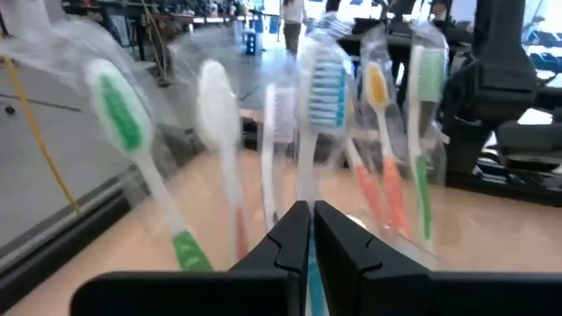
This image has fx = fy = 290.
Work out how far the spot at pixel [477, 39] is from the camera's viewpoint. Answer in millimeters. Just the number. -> 343
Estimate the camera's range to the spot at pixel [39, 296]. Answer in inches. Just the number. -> 7.9
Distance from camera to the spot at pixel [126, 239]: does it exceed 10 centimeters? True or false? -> true
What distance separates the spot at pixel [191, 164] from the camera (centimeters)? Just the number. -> 38.6
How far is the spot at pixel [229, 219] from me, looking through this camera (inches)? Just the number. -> 11.6
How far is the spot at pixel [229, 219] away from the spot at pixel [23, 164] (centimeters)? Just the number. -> 233.9
